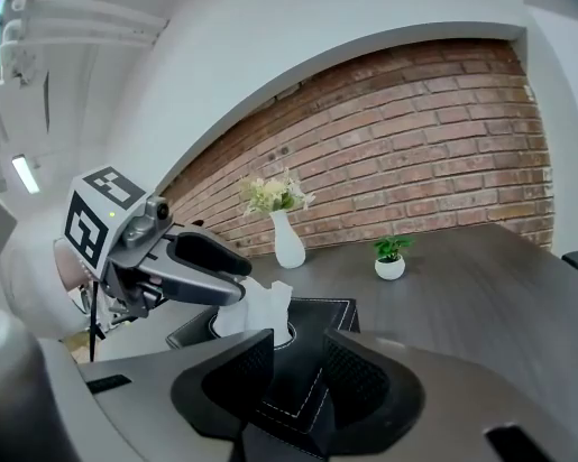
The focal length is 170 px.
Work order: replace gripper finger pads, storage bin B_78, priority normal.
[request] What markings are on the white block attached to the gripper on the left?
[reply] It has black-and-white square patterns that look like fiducial markers.
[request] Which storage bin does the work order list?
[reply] Bin B_78
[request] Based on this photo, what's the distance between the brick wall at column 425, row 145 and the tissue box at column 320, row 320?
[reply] 65cm
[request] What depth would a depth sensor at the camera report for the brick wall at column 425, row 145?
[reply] 45cm
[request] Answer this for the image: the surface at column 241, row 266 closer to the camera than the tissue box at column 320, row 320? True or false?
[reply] false
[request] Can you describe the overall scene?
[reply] A dark table stands in front of a wall with an arched section of red brick. On it are a white vase of pale flowers, a small green plant in a white pot, and a black box with white tissue sticking out. One gripper reaches in from the left, and the black fingers of another are at the bottom of the view.
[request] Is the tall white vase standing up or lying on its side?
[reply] Standing upright
